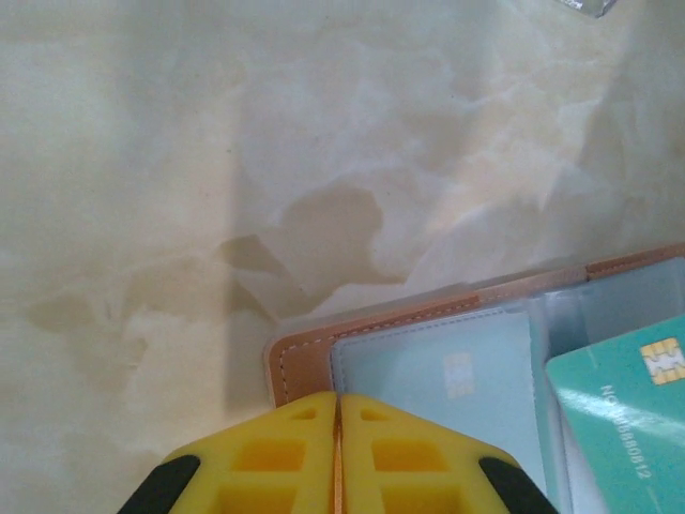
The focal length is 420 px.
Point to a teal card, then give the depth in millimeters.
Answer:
[626, 396], 107 millimeters

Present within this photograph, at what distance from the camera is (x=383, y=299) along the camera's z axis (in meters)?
0.10

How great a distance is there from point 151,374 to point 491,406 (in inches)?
3.34

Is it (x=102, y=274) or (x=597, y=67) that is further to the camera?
(x=597, y=67)

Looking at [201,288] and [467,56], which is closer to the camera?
[201,288]

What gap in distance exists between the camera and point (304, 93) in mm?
97

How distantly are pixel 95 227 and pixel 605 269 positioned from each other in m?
0.14

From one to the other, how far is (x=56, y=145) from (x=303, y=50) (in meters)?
0.06

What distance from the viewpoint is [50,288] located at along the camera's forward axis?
7.8 centimetres

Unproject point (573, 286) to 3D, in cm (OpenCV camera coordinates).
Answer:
(7.1, 0.8, 12.4)

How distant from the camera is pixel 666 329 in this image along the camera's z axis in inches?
4.10

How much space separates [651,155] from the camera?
0.482 ft

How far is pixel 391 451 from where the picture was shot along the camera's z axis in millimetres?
71

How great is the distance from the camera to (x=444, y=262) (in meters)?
0.11

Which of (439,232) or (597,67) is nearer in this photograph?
(439,232)

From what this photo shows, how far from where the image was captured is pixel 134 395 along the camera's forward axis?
83mm

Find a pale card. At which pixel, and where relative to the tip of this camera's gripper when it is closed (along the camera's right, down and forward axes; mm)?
(450, 369), offset (29, -6, 14)

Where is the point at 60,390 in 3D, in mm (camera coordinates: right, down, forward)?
(-52, 24, 78)

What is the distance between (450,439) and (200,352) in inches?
2.04
